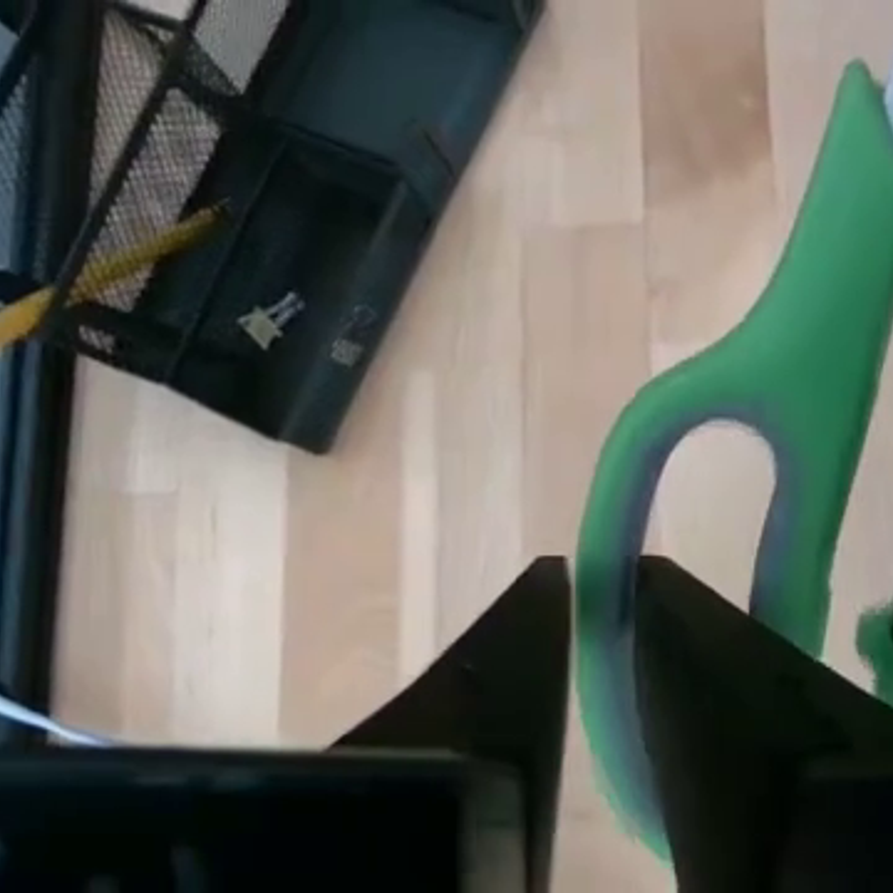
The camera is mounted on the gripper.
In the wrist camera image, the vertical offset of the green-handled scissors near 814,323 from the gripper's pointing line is 39 mm up.
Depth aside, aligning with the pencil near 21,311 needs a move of 150 mm to the left and 17 mm up.
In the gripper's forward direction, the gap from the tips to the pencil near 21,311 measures 125 mm.
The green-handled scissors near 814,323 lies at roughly 86 mm from the camera.
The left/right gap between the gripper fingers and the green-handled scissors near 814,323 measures 21 mm to the right.
